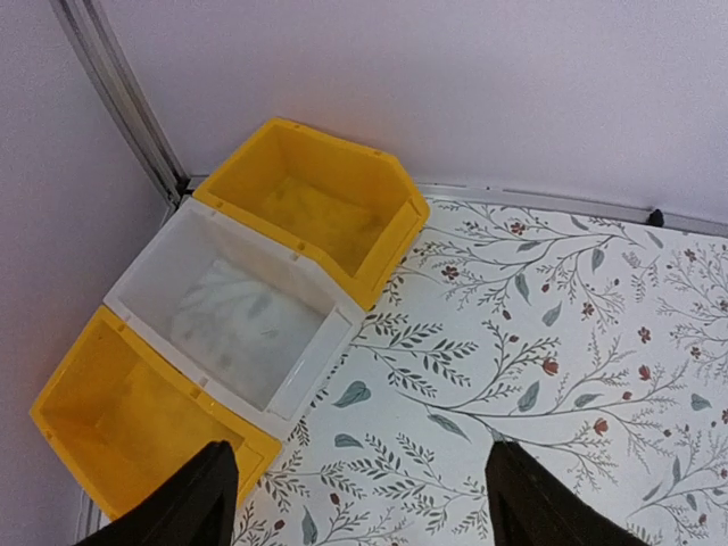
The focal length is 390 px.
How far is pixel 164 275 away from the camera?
0.322 metres

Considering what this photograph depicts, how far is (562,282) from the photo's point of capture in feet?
1.134

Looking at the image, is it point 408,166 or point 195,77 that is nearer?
point 195,77

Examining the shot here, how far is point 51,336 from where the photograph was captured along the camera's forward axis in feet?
0.924

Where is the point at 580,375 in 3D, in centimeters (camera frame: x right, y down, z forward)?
(19.7, 9.7, 30.0)

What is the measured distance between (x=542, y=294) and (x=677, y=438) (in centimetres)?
20.5

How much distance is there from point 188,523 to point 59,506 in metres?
0.374

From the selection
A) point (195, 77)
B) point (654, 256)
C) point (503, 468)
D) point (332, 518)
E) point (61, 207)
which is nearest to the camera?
point (503, 468)

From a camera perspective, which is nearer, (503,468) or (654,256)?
(503,468)

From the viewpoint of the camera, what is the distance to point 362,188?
1.219ft

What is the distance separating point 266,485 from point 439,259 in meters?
0.254

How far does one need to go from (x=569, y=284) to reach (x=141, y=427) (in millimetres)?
428

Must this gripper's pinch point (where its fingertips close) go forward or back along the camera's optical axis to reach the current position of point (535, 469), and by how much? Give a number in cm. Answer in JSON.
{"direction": "back", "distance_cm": 2.0}

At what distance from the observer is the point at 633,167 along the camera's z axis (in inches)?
13.95

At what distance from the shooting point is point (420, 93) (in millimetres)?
330

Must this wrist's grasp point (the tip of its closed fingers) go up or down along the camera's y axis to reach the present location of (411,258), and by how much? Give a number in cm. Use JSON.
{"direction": "up", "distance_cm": 6.0}

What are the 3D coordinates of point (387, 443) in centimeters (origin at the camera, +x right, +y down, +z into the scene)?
(2.1, 13.9, 28.6)

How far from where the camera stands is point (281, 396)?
0.265 metres

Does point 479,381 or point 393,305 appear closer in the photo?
point 479,381

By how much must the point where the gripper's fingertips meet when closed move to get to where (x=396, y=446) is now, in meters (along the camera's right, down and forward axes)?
(0.028, 0.090, 0.191)

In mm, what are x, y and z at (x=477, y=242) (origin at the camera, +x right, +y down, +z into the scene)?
(116, -25, 372)

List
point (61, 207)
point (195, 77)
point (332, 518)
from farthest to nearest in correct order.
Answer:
1. point (195, 77)
2. point (61, 207)
3. point (332, 518)

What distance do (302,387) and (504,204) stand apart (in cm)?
28.3

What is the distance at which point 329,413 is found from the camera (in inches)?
11.83

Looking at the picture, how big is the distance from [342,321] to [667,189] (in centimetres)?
42.0

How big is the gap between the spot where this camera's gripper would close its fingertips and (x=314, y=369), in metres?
0.193

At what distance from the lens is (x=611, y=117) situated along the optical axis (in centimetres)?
30.7
